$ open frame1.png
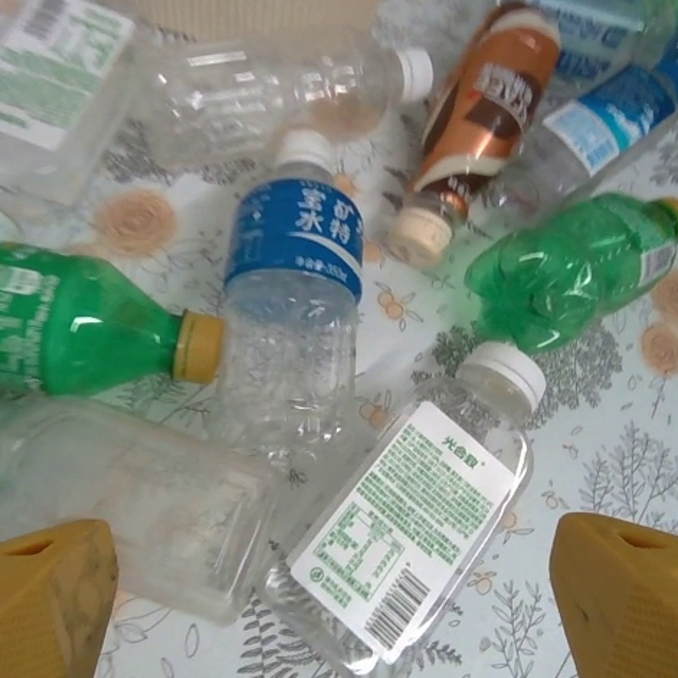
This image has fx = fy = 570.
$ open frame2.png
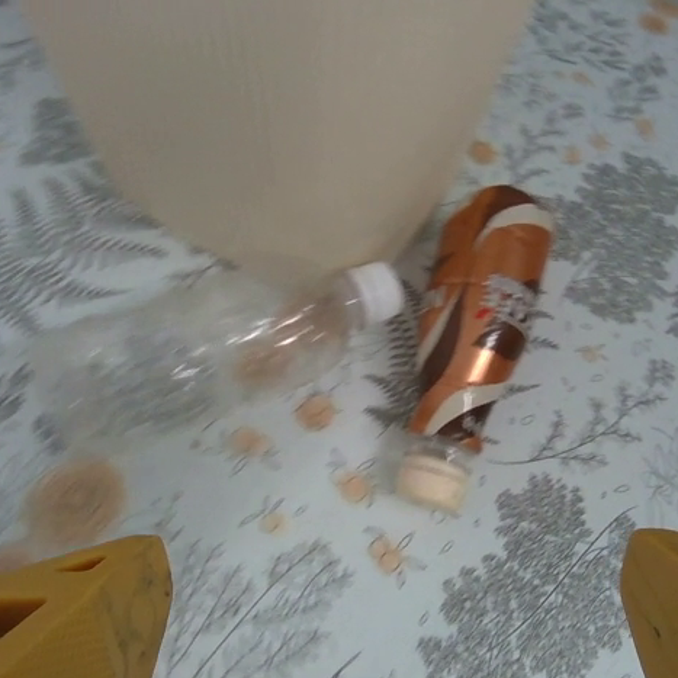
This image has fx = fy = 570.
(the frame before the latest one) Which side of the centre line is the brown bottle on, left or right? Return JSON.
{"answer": "right"}
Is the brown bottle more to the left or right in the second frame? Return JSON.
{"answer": "right"}
